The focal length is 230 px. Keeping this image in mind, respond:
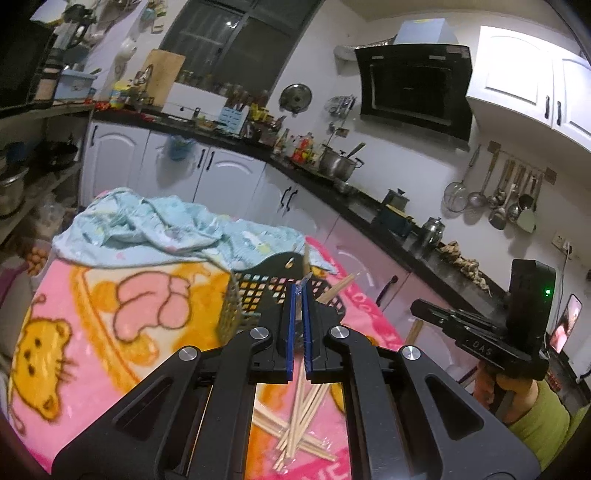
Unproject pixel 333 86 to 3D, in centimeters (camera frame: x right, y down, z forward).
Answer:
(38.0, -147.4, 190.0)

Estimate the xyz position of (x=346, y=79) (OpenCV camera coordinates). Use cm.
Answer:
(49.3, -150.5, 178.5)

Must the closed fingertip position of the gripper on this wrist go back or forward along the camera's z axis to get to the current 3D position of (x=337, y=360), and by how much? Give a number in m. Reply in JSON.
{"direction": "back", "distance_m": 0.064}

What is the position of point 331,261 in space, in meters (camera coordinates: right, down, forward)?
(0.124, 0.091, 0.761)

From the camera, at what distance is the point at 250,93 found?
1.694 metres

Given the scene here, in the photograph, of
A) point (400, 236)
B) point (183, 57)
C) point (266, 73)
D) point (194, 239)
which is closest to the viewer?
point (194, 239)

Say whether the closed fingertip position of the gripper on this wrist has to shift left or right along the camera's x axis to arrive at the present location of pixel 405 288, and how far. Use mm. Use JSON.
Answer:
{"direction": "right", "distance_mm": 339}

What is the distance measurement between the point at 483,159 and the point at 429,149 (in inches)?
14.17

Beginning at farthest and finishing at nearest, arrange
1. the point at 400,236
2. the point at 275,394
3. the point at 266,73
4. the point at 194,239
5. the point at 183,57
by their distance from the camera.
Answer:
1. the point at 266,73
2. the point at 183,57
3. the point at 400,236
4. the point at 194,239
5. the point at 275,394

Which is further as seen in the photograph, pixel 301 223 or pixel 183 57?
pixel 183 57

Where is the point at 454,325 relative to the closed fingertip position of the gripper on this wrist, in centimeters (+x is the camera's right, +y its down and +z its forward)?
(14.8, 4.9, 2.9)

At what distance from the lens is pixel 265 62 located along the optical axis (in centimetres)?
161.5

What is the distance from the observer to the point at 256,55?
61.33 inches

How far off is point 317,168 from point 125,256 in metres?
1.268

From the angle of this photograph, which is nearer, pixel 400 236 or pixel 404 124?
pixel 400 236

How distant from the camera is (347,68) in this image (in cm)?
177.0

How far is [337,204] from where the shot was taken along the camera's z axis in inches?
35.77

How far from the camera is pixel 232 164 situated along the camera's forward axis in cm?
139.6

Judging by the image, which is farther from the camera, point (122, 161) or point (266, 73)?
point (266, 73)

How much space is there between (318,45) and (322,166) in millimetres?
1428

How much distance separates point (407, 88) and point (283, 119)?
1145 millimetres

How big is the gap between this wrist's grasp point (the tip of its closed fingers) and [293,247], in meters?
0.564

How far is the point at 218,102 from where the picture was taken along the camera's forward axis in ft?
5.184

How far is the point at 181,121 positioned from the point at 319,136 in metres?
1.214

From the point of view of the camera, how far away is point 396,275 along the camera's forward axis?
0.662 m

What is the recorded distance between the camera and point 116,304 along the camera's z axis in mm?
264

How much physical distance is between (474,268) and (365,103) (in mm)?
1316
